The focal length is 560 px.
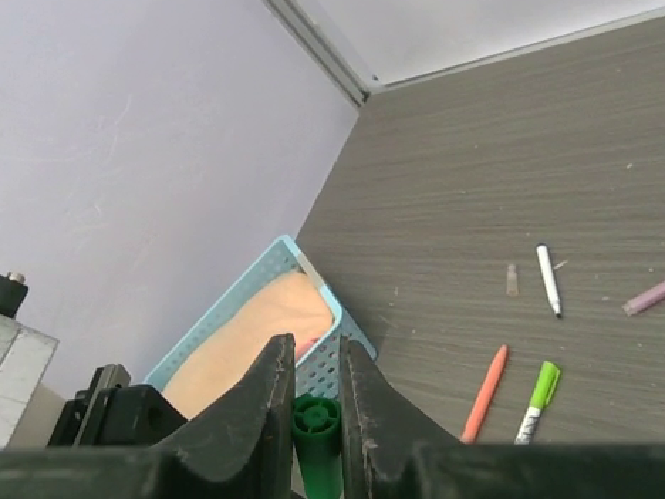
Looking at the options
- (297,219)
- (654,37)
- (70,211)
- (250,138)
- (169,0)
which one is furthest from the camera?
(297,219)

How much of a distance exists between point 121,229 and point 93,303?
0.343 feet

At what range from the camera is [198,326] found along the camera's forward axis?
72.9 cm

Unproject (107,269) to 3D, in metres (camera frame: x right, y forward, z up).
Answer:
(-0.299, 0.732, -0.027)

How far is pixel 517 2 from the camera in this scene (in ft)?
2.41

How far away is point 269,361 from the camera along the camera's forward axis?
121mm

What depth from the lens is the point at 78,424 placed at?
6.81 inches

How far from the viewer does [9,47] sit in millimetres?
652

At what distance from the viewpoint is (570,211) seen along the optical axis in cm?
55.9

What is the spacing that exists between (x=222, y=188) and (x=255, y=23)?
0.26 metres

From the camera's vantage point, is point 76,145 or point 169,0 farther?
point 169,0

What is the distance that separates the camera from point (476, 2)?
76.0cm

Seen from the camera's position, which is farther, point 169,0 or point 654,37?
point 169,0

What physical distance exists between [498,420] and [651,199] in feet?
0.79

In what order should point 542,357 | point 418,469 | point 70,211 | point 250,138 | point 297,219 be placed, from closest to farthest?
point 418,469 → point 542,357 → point 70,211 → point 250,138 → point 297,219

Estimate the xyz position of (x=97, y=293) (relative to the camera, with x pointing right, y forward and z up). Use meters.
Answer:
(-0.309, 0.724, -0.058)

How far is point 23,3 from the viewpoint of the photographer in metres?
0.66

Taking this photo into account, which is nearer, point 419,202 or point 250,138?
point 419,202

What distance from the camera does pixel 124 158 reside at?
74.4 cm

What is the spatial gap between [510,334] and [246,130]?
20.83 inches

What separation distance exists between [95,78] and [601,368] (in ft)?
2.19

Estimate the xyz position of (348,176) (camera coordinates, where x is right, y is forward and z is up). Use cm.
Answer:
(2.4, 86.0, 10.9)

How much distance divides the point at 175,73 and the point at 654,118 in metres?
0.60
